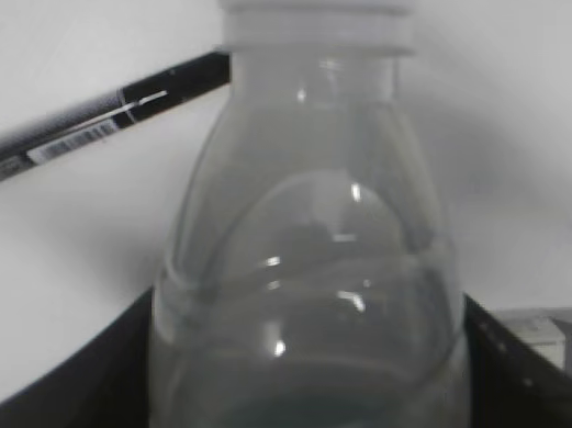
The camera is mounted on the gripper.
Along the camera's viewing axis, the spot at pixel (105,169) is 15 centimeters out.
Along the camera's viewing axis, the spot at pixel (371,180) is 14 centimeters out.
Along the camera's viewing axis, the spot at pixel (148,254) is 15 centimeters out.
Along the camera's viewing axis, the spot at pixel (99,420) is 8 centimeters out.
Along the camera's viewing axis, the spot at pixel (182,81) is 14 centimeters out.
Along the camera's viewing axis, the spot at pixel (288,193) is 14 centimeters out.
